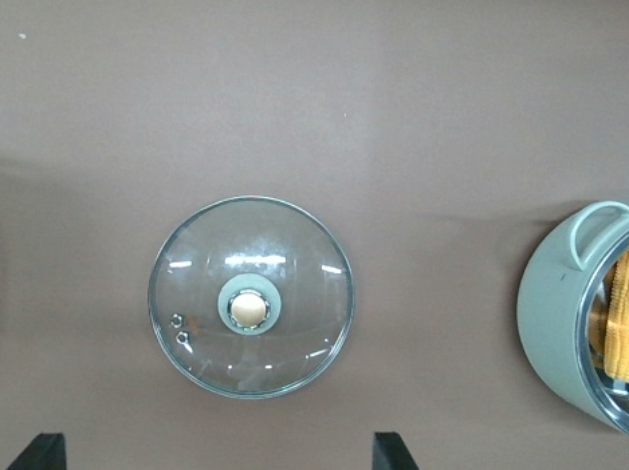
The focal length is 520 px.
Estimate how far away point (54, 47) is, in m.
0.595
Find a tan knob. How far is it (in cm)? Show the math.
Position in the image: (247, 308)
Endpoints: (235, 322), (261, 296)
Span in the image = sqrt((261 - 235)^2 + (322 - 296)^2) = 37 px
Real span ≈ 3.9 cm
Distance = focal length * real span / span in the image = 520 * 3.9 / 37 = 54.8 cm
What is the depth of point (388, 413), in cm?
61.5
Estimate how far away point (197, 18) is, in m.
0.590
